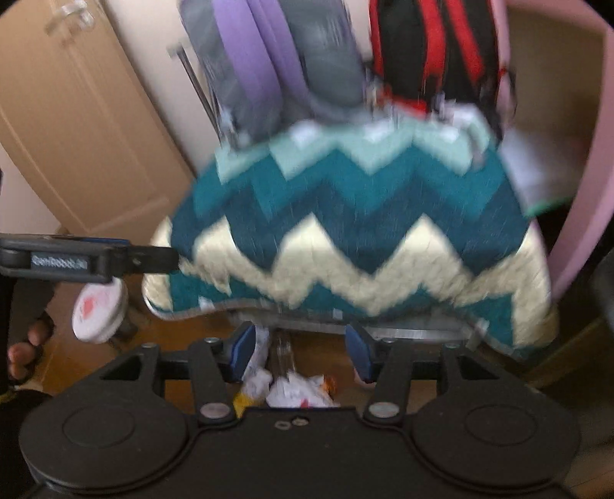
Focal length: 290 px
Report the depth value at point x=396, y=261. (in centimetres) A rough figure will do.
34 centimetres
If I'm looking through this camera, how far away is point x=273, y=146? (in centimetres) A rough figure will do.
58 centimetres
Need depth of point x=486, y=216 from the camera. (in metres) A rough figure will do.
0.31 metres
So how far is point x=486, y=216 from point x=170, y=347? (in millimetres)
889 millimetres
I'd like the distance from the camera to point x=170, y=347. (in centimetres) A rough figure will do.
81 centimetres
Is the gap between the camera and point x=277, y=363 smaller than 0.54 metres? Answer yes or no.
No
